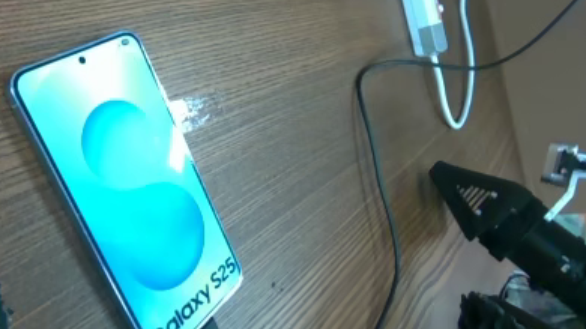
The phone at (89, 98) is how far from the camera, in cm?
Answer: Approx. 21.3 cm
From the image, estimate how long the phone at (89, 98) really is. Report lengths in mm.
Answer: Approx. 145 mm
